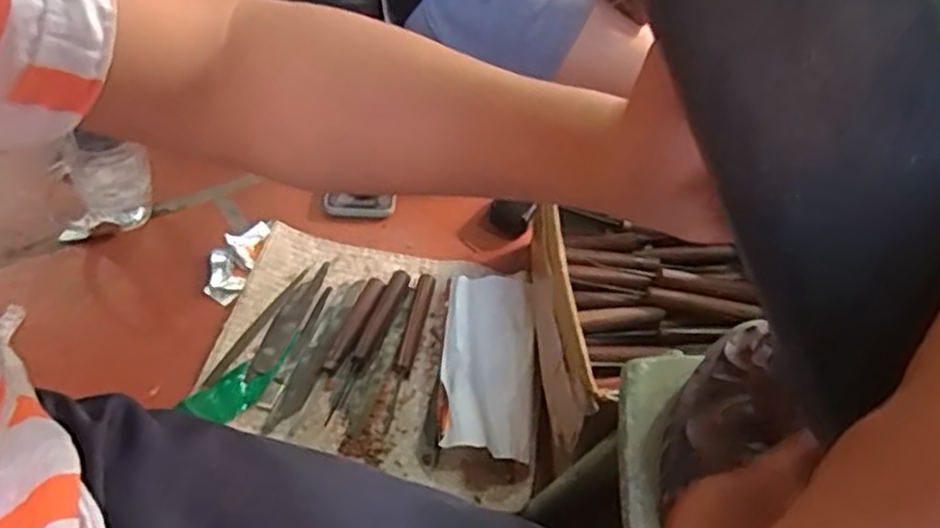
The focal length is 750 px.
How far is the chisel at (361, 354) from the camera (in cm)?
71.3
